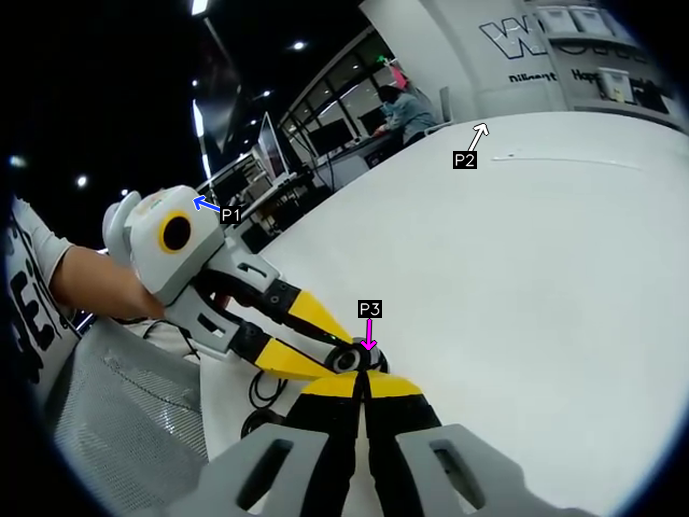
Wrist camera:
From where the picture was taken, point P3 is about fourteen centimetres away.
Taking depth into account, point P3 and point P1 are fourteen centimetres apart.
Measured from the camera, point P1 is ten centimetres away.
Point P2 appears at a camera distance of sixty centimetres.
